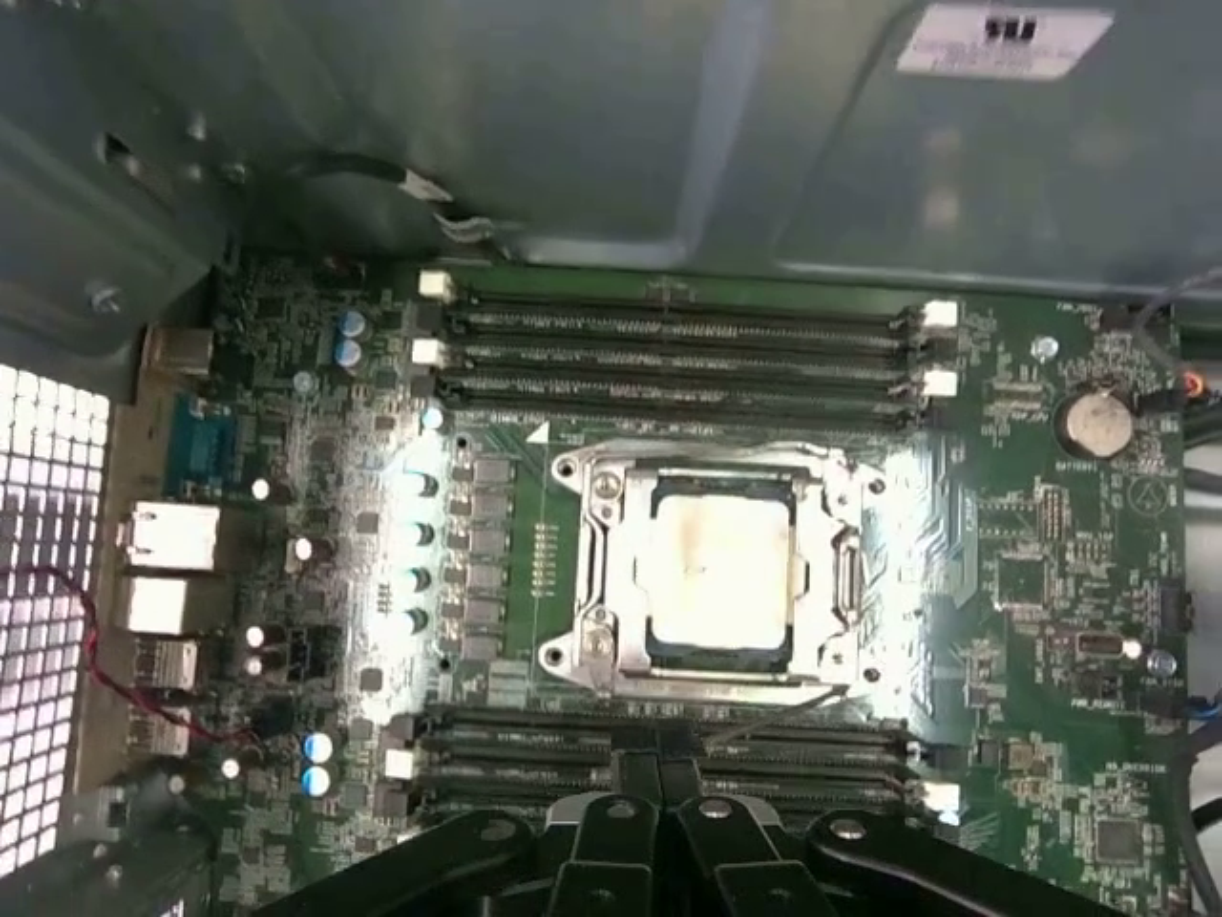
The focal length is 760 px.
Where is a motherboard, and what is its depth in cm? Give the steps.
Position in the image: (545, 507)
Edge pixels: (234, 584), (1184, 596)
Span in pixels = √((1184 − 234)² + (596 − 584)²) = 950 px
Actual span ≈ 28.9 cm
Distance = focal length × actual span / span in pixels = 760 × 28.9 / 950 = 23.1 cm
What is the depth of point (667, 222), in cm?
21.2
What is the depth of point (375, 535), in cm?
23.0
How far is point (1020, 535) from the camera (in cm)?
23.1
